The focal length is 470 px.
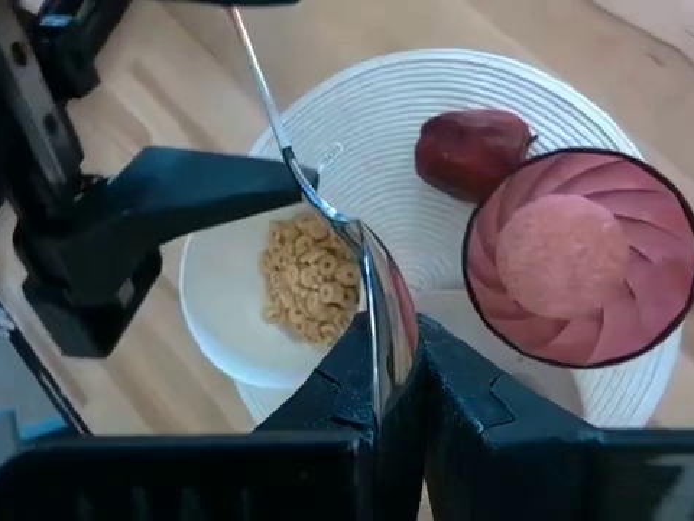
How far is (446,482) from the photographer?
7.3 cm

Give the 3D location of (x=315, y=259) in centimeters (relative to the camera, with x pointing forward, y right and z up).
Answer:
(35.9, -2.3, 0.1)

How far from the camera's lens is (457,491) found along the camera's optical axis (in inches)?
2.64

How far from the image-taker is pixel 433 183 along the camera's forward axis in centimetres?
33.2

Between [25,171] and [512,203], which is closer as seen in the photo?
[25,171]

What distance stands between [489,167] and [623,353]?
5.97 inches

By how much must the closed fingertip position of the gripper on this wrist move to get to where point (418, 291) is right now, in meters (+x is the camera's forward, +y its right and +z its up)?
(0.261, 0.043, -0.006)

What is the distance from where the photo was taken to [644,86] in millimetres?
313

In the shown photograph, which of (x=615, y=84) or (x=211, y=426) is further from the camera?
(x=211, y=426)

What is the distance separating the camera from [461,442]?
64 mm

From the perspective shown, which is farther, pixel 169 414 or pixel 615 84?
pixel 169 414

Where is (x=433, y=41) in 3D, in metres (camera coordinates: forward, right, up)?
(0.367, 0.068, 0.173)

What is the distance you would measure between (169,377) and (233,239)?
16.4 centimetres

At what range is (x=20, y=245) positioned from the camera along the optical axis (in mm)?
146

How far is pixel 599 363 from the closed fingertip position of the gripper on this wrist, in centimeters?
11.6

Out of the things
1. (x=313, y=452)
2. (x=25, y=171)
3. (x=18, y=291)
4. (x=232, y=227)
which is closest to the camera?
(x=313, y=452)

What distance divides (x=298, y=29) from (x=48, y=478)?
433 mm

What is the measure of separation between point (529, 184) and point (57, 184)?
177 mm

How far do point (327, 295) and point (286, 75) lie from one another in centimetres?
20.0

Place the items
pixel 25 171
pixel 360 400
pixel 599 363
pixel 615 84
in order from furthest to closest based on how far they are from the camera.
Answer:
1. pixel 615 84
2. pixel 599 363
3. pixel 25 171
4. pixel 360 400

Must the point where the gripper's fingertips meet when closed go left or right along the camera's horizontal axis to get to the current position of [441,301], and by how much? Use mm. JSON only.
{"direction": "right", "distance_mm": 58}

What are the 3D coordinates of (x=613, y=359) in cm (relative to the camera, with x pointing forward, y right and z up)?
(18.0, 10.6, -3.9)

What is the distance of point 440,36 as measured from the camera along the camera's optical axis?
14.37 inches

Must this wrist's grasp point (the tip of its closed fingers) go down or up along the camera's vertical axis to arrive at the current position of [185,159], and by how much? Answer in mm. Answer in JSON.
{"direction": "up", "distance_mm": 52}

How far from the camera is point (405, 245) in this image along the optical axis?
374mm

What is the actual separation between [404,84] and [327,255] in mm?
151

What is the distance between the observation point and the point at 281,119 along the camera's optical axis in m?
0.41
